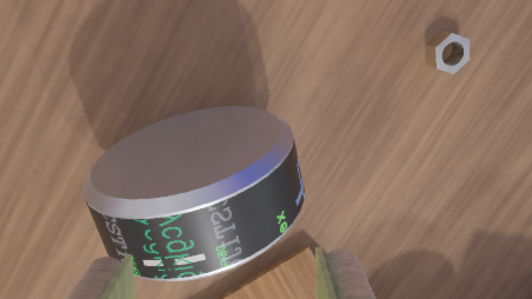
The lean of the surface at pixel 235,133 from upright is 0 degrees.
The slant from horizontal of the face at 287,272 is 30 degrees.
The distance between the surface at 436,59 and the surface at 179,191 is 15.2 centimetres.
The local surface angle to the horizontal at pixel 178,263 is 18 degrees.
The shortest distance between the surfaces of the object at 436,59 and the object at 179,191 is 9.2 centimetres.
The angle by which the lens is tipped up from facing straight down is 27 degrees.
